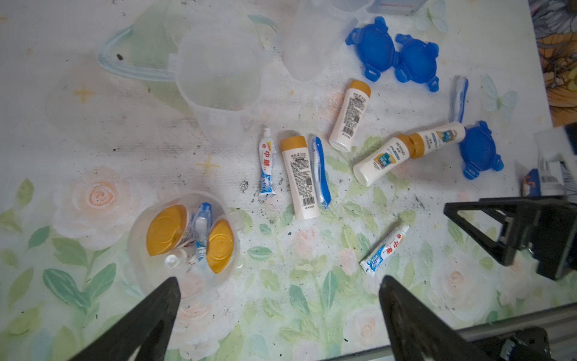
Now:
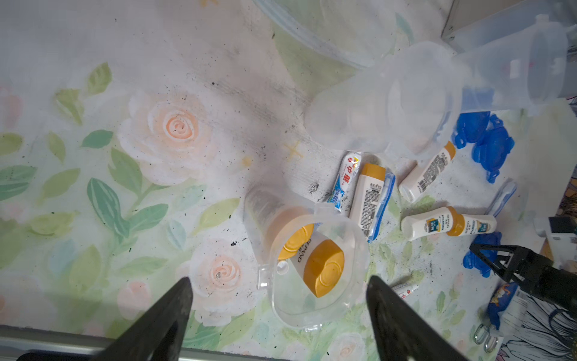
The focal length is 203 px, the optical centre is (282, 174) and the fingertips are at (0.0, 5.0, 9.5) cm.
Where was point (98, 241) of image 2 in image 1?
[66, 320]
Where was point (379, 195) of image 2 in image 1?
[306, 161]
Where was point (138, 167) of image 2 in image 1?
[78, 243]
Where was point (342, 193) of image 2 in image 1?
[267, 177]
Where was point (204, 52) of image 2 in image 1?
[98, 131]
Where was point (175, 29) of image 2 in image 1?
[70, 128]
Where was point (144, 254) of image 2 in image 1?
[110, 314]
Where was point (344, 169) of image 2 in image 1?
[262, 156]
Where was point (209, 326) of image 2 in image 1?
[199, 359]
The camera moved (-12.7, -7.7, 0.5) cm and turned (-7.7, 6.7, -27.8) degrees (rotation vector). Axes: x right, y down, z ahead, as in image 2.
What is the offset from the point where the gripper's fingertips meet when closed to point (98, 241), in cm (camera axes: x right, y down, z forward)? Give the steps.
In image 1: (66, 320)
Lens distortion: small
Corrected for the turn = (66, 320) rotated by (7.7, -6.7, 27.8) degrees = (-22, 171)
Shift in x = -22 - 98 = -120 px
Pixels from centre = -22 - 282 = -304 px
Depth = (focal length * move right - pixels from centre * move ahead) / shift = (203 * (-12.7) - (-304) * 0.5) / (-120) = (-2578.1 - (-152)) / (-120) = -2426.1 / (-120) = 20.2 cm
Right of the camera ≈ -18.4 cm
Down from the camera ≈ 6.2 cm
From the fingertips = (right, down, depth) - fingertips = (-18.4, 6.2, 20.2) - (0.0, 5.0, 9.5) = (-18.4, 1.2, 10.7) cm
Would closing now pinch that exact spot? no
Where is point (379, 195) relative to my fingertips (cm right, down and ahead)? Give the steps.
In image 1: (306, 161)
Lens distortion: small
Corrected for the turn = (306, 161) rotated by (7.7, -6.7, 27.8) degrees = (293, 142)
Shift in x = 293 - 379 = -86 px
Pixels from centre = 293 - 282 = 11 px
Depth = (focal length * move right - pixels from centre * move ahead) / shift = (203 * (-12.7) - 11 * 0.5) / (-86) = (-2578.1 - 5.5) / (-86) = -2583.6 / (-86) = 30.0 cm
Right of the camera ≈ 14.4 cm
Down from the camera ≈ 2.8 cm
From the fingertips = (right, down, depth) - fingertips = (14.4, 2.8, 30.0) - (0.0, 5.0, 9.5) = (14.4, -2.2, 20.5) cm
Would closing now pinch that exact spot? no
